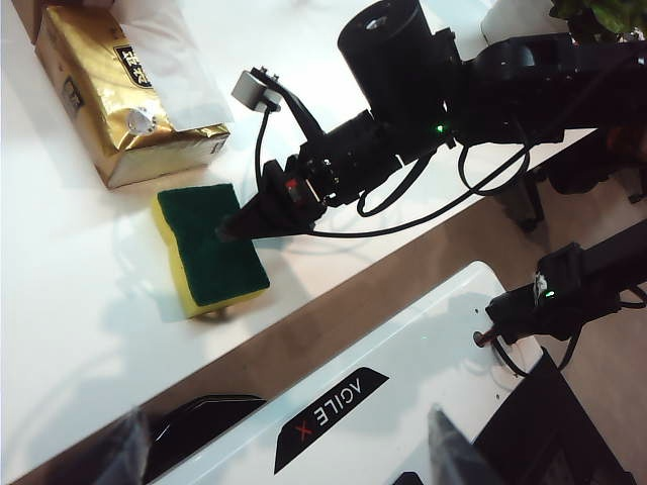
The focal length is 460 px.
[INFO] farther target (the spot at pixel <615, 81>, the sponge located at <207, 248>): The sponge located at <207, 248>.
[INFO] the spot at pixel <153, 107> camera range: 363 mm.
[INFO] depth of the tissue pack located at <122, 91>: 356 mm.
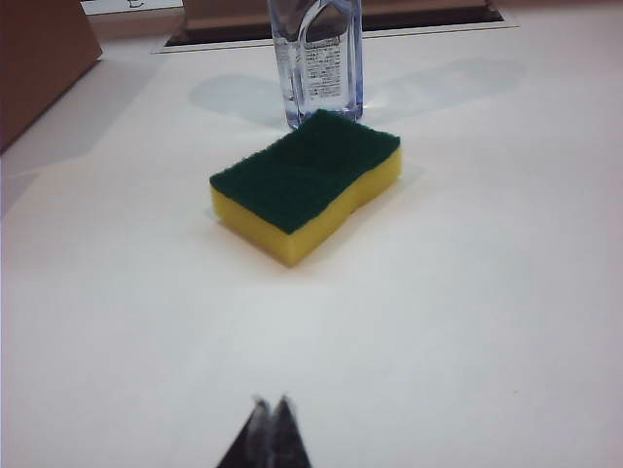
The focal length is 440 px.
[INFO] farther target (the bottle located at <316, 58>, the sponge located at <307, 182>): The bottle.
[INFO] the spot at pixel <503, 246> camera range: 243 mm.
[INFO] depth of the spot at pixel <460, 363>: 196 mm.
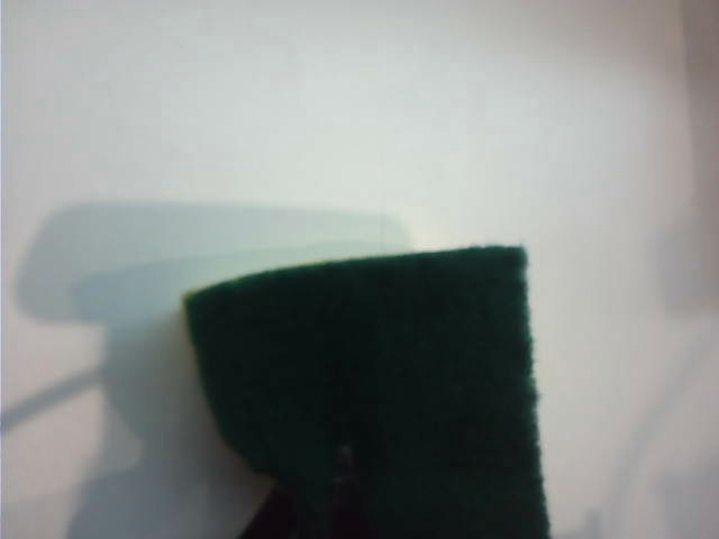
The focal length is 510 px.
[INFO] farther target (the white desk located at <336, 112>, the spot at pixel <562, 302>): The spot at pixel <562, 302>.
[INFO] the spot at pixel <339, 473> camera range: 90 mm.
[INFO] depth of the spot at pixel <290, 58>: 123 mm.
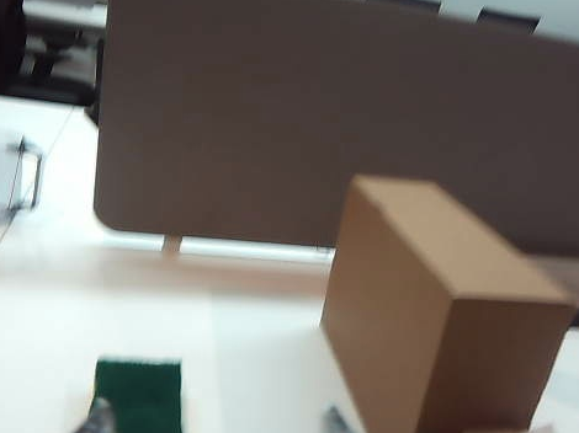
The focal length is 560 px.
[INFO] farther target (the spot at pixel <9, 170>, the sponge located at <141, 425>): The spot at pixel <9, 170>.
[INFO] the spot at pixel <315, 172> camera range: 715 mm.
[INFO] depth of the spot at pixel <450, 181>: 767 mm.
